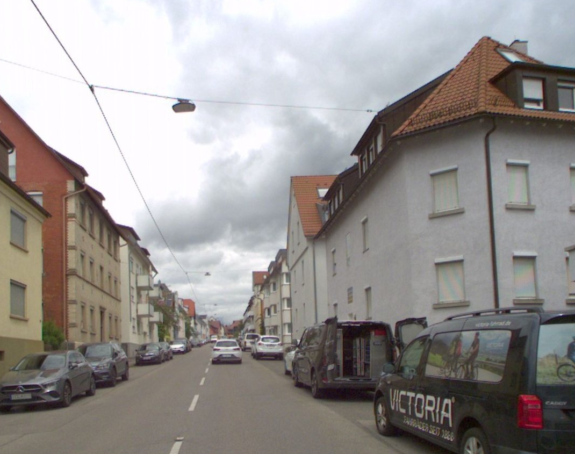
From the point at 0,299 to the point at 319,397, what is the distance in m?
12.7

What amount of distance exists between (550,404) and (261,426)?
490 centimetres

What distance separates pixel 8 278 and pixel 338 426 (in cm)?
1574

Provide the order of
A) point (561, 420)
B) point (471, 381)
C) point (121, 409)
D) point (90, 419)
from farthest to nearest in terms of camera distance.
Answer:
point (121, 409), point (90, 419), point (471, 381), point (561, 420)

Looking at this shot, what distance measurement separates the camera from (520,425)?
189 inches

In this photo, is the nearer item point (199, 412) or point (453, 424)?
point (453, 424)

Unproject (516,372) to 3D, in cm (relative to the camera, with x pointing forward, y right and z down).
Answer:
(503, 208, 135)

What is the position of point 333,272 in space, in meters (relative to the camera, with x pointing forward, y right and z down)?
(30.51, 2.45, 2.64)

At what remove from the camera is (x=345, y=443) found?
726cm

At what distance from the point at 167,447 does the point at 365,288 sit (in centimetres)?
1799

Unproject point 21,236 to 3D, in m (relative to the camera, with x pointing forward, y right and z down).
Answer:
(21.10, -11.33, 0.31)

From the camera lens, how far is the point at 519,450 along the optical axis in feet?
15.9

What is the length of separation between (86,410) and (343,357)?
6.38m

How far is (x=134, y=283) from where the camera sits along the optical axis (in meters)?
48.6

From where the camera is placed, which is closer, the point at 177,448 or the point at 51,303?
the point at 177,448

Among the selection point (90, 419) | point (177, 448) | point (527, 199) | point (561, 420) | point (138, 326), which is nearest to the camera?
point (561, 420)

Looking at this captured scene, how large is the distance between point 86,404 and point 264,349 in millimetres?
22418

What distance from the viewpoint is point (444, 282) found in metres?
18.1

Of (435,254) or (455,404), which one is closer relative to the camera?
(455,404)

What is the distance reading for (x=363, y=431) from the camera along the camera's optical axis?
834cm

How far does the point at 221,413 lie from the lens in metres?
9.93

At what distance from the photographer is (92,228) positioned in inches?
1323

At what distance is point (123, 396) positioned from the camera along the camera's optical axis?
1369cm
